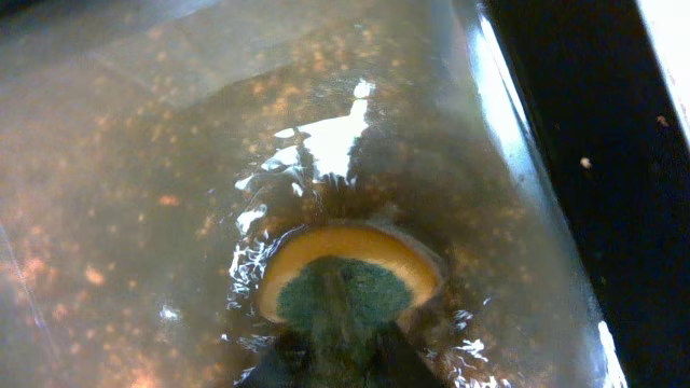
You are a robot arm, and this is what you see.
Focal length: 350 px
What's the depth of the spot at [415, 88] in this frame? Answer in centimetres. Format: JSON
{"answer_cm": 9.8}
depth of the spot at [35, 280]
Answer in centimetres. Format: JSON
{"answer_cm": 10.2}
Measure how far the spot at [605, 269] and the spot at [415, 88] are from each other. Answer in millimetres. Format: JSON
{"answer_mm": 67}
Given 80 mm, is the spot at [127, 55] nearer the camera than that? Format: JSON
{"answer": false}
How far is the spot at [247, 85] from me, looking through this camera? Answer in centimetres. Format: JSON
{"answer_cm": 10.0}
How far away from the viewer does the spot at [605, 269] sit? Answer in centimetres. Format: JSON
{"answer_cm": 8.7}
